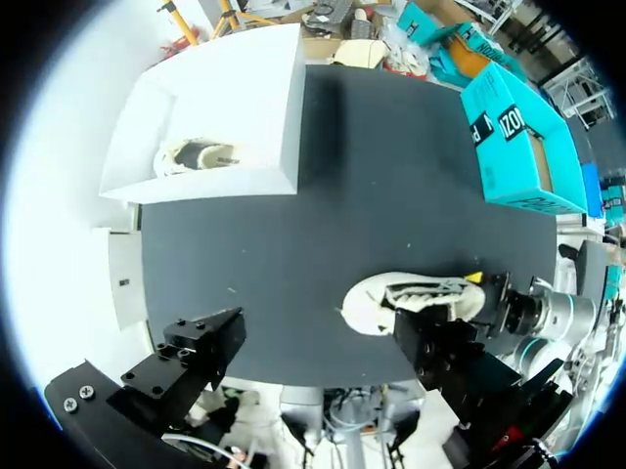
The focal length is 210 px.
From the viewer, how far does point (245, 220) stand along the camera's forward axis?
0.342 meters

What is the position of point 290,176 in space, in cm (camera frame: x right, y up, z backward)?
(-3.9, 8.9, -27.8)

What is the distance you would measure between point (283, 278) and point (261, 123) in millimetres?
291

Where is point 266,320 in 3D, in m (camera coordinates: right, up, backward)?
(-0.093, -0.145, -0.342)

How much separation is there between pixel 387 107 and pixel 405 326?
15.96 inches

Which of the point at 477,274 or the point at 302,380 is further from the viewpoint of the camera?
the point at 302,380

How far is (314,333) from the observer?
0.340 m

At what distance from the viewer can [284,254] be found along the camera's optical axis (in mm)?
341

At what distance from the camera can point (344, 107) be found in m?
0.339

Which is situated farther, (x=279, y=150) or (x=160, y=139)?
(x=160, y=139)

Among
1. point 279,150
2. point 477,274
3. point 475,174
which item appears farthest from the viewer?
point 475,174

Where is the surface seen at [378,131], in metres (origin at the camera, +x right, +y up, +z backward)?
(0.111, 0.203, -0.338)

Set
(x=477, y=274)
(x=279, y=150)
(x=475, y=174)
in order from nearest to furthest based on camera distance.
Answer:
(x=279, y=150) < (x=477, y=274) < (x=475, y=174)

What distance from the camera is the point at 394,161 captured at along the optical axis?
0.337 meters

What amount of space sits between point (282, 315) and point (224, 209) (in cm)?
21.4

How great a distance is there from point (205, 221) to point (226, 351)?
12.82 inches

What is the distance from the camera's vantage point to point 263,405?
1.061m

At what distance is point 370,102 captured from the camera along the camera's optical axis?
1.107ft

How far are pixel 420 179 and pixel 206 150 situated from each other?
370 millimetres

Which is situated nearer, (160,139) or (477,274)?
(477,274)

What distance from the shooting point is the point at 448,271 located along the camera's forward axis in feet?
1.098

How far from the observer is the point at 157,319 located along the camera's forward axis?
0.350m

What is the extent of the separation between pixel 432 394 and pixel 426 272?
1.444 meters
